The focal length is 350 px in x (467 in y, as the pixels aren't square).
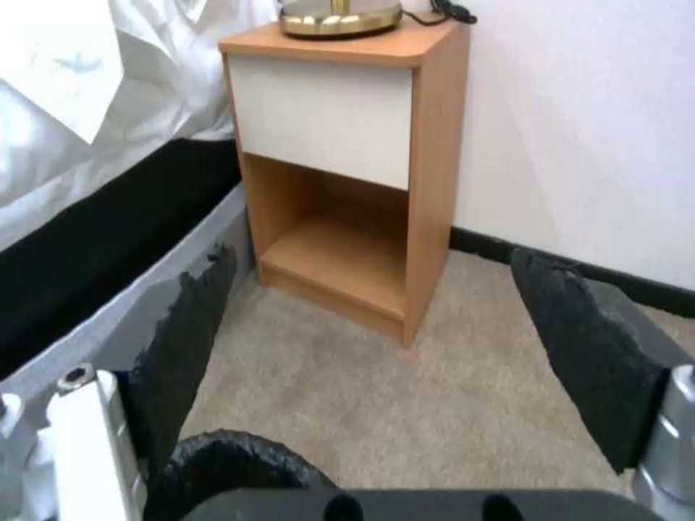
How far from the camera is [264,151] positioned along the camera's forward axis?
0.70 meters

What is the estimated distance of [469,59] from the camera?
77.8cm

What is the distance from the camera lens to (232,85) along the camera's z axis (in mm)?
671

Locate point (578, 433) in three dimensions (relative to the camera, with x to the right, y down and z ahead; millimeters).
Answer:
(399, 221, 613)

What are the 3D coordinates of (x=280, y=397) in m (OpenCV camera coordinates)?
(-0.131, 0.192, 0.680)

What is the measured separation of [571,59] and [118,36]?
0.78m

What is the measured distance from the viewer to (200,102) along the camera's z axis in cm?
66.0

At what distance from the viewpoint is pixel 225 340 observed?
783 millimetres

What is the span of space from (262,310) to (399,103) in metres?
0.50

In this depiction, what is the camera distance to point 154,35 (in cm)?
49.4

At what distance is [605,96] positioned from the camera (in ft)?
2.25

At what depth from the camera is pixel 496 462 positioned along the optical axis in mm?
586

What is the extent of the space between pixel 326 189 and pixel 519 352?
0.62 metres

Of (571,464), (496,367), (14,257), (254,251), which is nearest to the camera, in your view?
(14,257)

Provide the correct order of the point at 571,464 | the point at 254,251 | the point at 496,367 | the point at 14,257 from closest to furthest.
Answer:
the point at 14,257 < the point at 571,464 < the point at 496,367 < the point at 254,251

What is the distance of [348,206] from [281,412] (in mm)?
499

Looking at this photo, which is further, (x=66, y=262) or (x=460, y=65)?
(x=460, y=65)

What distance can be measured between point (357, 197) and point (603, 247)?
0.61 metres

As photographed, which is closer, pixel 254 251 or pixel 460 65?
pixel 460 65

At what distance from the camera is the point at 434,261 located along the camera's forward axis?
2.677 feet

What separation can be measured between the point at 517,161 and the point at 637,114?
0.711ft

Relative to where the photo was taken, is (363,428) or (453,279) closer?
(363,428)

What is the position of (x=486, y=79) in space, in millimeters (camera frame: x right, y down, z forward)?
(303, -307, 776)
